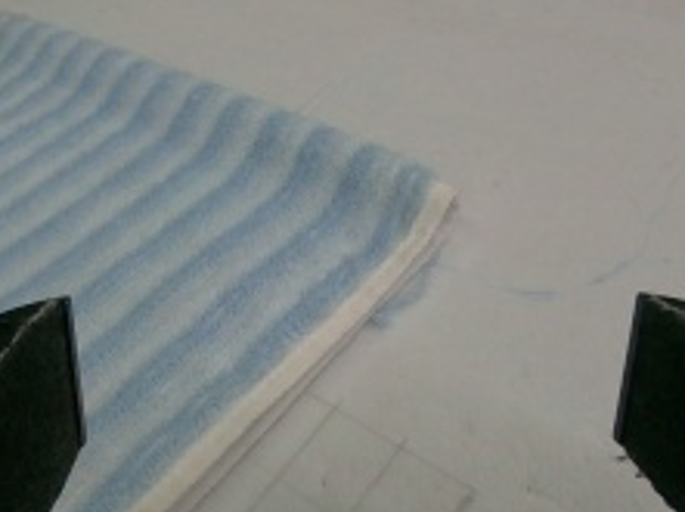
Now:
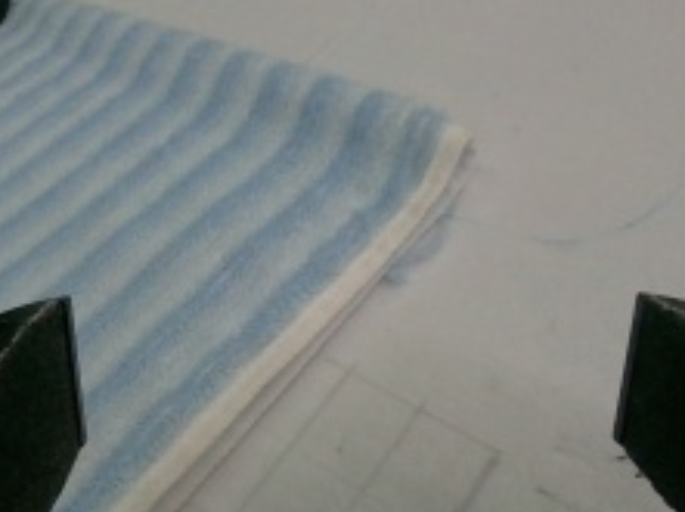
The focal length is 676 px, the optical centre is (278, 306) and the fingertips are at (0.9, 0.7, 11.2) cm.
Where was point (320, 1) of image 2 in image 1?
[316, 52]
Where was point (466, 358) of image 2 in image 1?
[445, 400]
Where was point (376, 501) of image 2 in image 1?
out of view
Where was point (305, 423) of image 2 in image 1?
[291, 457]
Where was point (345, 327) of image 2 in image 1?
[332, 367]
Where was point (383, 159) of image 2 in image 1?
[373, 209]
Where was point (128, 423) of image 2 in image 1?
[123, 451]
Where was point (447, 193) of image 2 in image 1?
[432, 243]
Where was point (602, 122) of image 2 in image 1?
[577, 182]
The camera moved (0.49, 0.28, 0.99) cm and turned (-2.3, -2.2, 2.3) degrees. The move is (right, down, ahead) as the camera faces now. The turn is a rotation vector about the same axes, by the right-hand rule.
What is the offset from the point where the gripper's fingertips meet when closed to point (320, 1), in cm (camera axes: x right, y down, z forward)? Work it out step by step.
In image 1: (316, 52)
Lens distortion: small
Without the rotation = (316, 52) rotated by (2.3, 2.2, -2.3) degrees = (332, 18)
Shift in y = 18 − 1 = 17 px
Pixels from centre = 18 − 306 = -288 px
Depth = (focal length × move down − pixels from centre × move ahead) ÷ shift = (676 × 0.28 − (-288) × 0.99) ÷ 17 = (189.28 − (-285.12)) ÷ 17 = 474.4 ÷ 17 = 27.9 cm
Right of the camera = (x − centre x) × depth ÷ focal length = (320 − 278) × 27.9 ÷ 676 = 1.7 cm
Down from the camera = (y − centre y) × depth ÷ focal length = (1 − 306) × 27.9 ÷ 676 = -12.6 cm
Offset = (right, down, depth) − fingertips = (1.7, -12.6, 27.9) − (0.9, 0.7, 11.2) = (0.8, -13.3, 16.7) cm
Between the fingers? no
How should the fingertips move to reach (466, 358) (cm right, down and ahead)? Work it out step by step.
In image 1: (445, 400)
Lens distortion: small
Without the rotation = (445, 400) rotated by (2.3, 2.2, -2.3) degrees = (475, 366)
Shift in x = 475 − 466 = 9 px, too small to triangulate
Depth by eye ≈ 16.2 cm
Right of the camera = (x − centre x) × depth ÷ focal length = (466 − 278) × 16.2 ÷ 676 = 4.5 cm
Down from the camera = (y − centre y) × depth ÷ focal length = (358 − 306) × 16.2 ÷ 676 = 1.2 cm
Offset = (right, down, depth) − fingertips = (4.5, 1.2, 16.2) − (0.9, 0.7, 11.2) = (3.6, 0.5, 5.0) cm
Between the fingers? no
